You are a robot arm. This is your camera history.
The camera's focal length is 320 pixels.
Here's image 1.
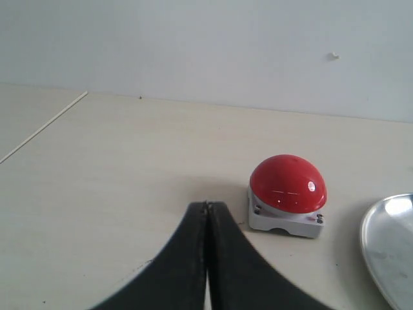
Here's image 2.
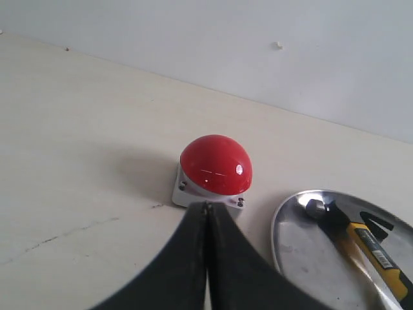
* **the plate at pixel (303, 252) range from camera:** 370 mm
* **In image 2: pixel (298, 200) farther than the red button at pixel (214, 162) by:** 84 mm
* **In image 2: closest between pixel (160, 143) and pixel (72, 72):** Pixel (160, 143)
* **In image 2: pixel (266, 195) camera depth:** 442 mm
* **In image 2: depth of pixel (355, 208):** 455 mm
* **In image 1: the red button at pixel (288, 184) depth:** 360 mm
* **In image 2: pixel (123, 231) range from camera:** 330 mm
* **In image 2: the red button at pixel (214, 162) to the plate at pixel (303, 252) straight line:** 149 mm
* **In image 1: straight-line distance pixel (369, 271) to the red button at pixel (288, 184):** 118 mm
